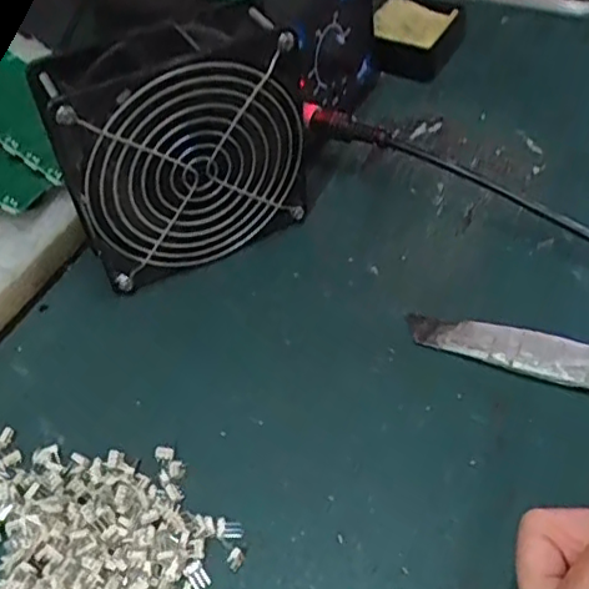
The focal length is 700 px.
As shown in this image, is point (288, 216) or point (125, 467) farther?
point (288, 216)

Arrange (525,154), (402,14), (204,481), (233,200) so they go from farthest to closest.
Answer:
(402,14) > (525,154) > (233,200) > (204,481)

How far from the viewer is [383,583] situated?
0.273 metres

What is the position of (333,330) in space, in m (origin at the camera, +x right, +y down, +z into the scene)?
(0.020, 0.018, 0.355)

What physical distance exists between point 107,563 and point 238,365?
0.110 m

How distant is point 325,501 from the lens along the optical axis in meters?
0.296

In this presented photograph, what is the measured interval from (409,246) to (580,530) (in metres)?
0.197

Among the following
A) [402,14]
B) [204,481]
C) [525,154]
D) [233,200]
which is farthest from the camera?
[402,14]

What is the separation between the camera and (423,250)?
1.283 feet

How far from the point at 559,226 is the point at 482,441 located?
0.425 feet

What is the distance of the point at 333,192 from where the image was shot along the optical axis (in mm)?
421

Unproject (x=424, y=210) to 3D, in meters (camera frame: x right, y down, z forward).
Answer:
(0.076, -0.049, 0.408)

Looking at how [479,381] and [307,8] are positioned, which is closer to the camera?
[479,381]

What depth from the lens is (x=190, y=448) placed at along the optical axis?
0.311m

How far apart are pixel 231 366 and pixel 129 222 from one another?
86 mm

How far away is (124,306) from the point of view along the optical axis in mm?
373

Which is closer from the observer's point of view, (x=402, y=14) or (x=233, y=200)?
(x=233, y=200)

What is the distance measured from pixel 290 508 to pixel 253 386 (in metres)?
0.063

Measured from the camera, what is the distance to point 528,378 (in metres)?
0.328

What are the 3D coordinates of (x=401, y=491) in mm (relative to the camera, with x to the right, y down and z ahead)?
(45, 84, 297)

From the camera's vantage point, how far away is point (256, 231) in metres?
0.390

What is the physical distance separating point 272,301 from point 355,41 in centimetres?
18.8

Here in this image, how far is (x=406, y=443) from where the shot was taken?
313mm
